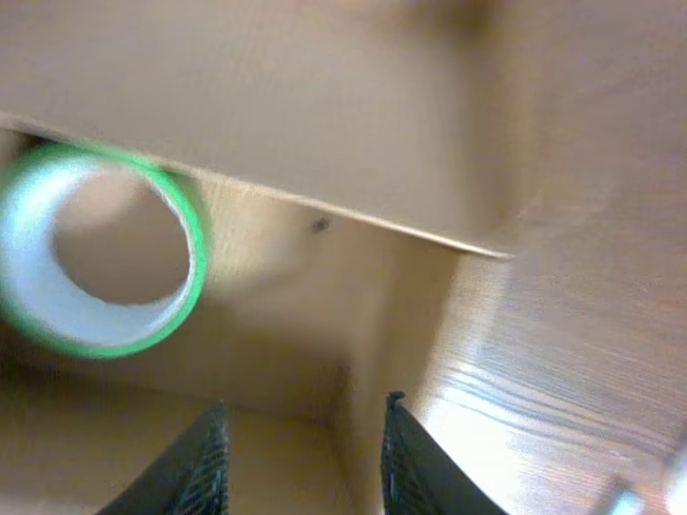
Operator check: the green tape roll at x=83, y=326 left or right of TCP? Left, no doubt.
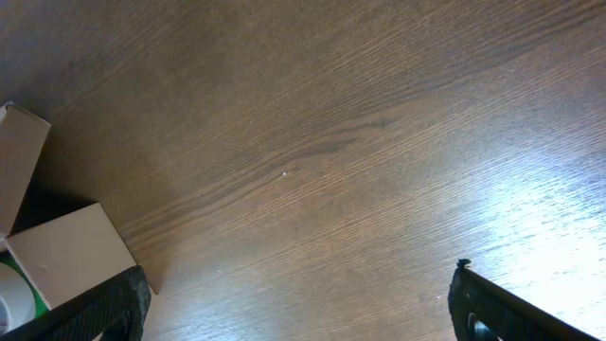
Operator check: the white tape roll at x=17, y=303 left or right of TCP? Left, no doubt.
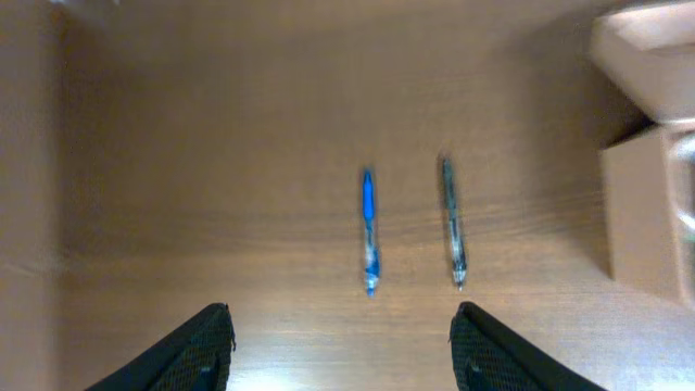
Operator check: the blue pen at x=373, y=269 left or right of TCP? Right, no doubt.
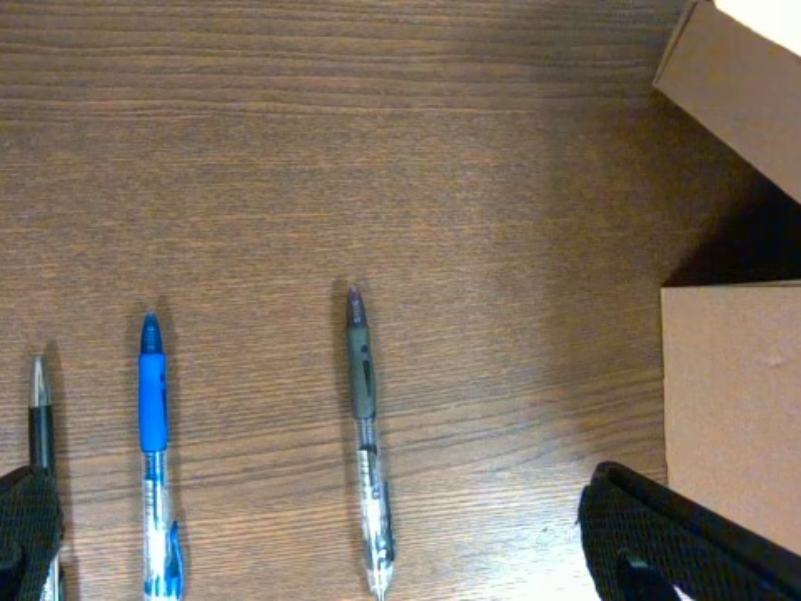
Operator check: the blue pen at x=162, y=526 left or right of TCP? Left, no doubt.
